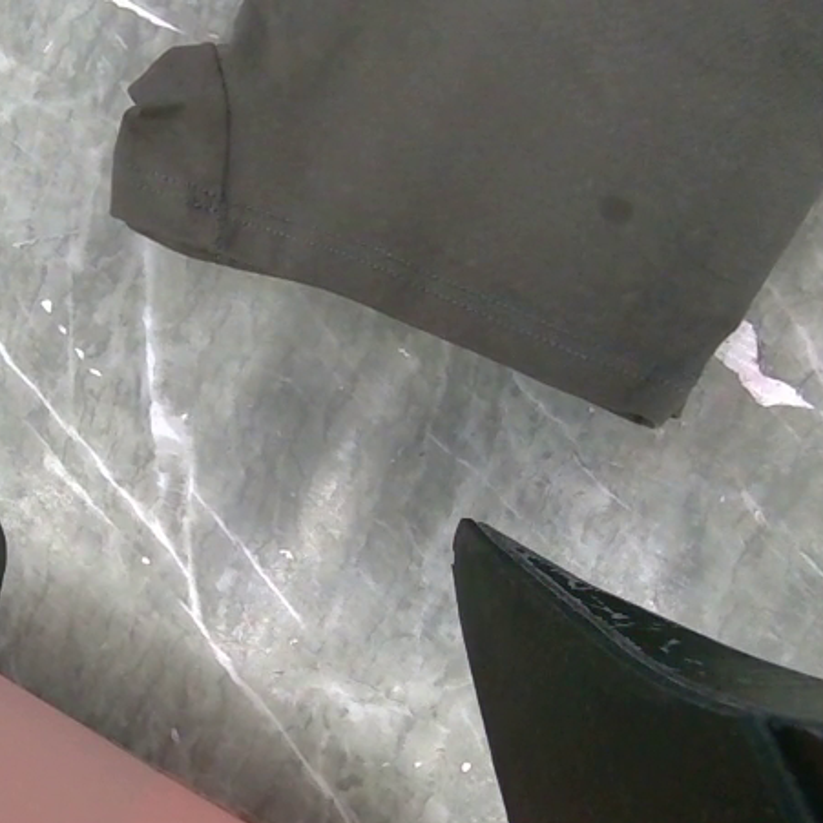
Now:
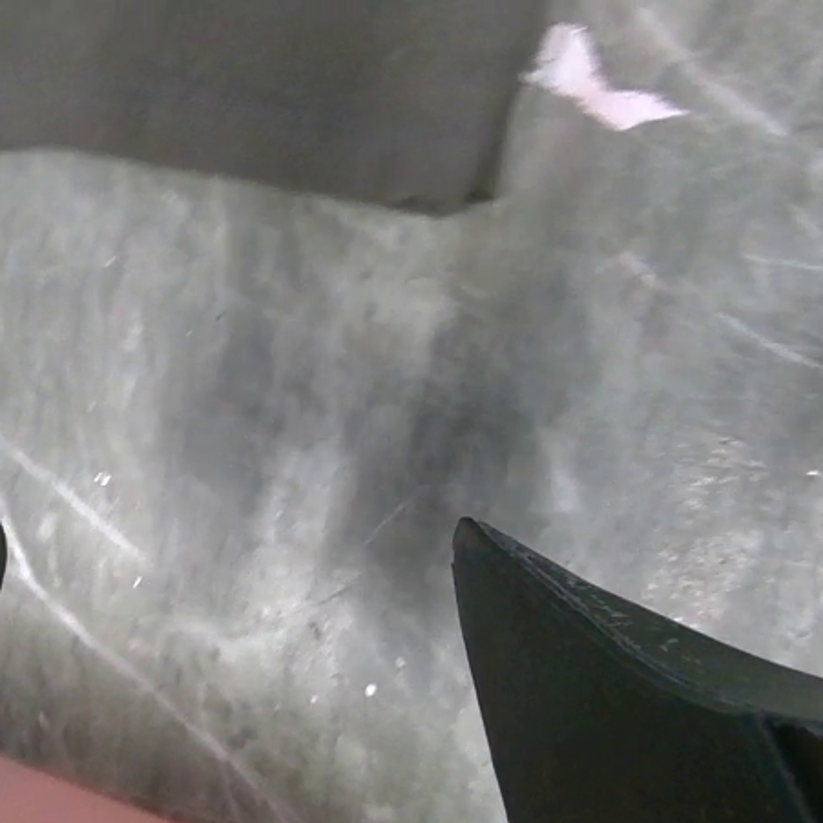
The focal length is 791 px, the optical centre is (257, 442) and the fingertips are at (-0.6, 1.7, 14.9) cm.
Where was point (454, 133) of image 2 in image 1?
[668, 368]
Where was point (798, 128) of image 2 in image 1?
out of view
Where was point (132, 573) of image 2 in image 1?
[290, 634]
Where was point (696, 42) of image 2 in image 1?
out of view
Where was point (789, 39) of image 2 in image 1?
out of view
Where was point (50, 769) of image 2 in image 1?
[171, 775]
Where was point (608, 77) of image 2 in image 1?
[763, 366]
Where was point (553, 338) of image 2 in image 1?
[677, 538]
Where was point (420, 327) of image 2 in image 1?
[578, 504]
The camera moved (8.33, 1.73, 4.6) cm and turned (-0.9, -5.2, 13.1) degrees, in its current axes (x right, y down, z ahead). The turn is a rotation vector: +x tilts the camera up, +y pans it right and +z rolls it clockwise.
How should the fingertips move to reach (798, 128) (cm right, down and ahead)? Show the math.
In image 1: out of view, so can't triangulate
Depth: about 15.9 cm
Right of the camera: about 11.0 cm
Down from the camera: about -6.4 cm
From the fingertips = (right, down, depth) - fingertips = (11.0, -6.4, 15.9) - (-0.6, 1.7, 14.9) = (11.6, -8.1, 1.0) cm
Would the fingertips close on that exact spot? no
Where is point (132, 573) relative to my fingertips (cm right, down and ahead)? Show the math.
In image 1: (290, 634)
Lens distortion: small
With the camera's turn undone = (290, 634) rotated by (0.9, 5.2, -13.1) degrees = (403, 602)
Shift in x = 403 - 132 = 271 px
Pixels from centre = 403 - 257 = 146 px
Depth = (focal length * move right - pixels from centre * move ahead) / shift = (791 * 8.33 - 146 * 4.6) / 271 = (6589.03 - 671.6) / 271 = 5917.43 / 271 = 21.8 cm
Right of the camera = (x - centre x) * depth / focal length = (132 - 257) * 21.8 / 791 = -3.4 cm
Down from the camera = (y - centre y) * depth / focal length = (573 - 442) * 21.8 / 791 = 3.6 cm
From the fingertips = (right, down, depth) - fingertips = (-3.4, 3.6, 21.8) - (-0.6, 1.7, 14.9) = (-2.8, 1.9, 6.9) cm
Would the fingertips close on that exact spot? no
